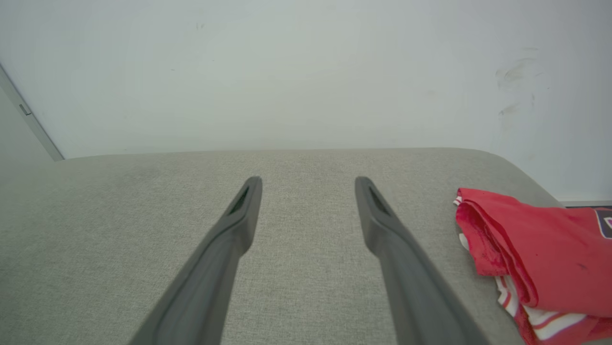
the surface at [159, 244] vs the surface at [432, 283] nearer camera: the surface at [432, 283]
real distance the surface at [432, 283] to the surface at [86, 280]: 359 mm
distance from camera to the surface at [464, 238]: 269 mm
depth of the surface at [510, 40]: 500 mm
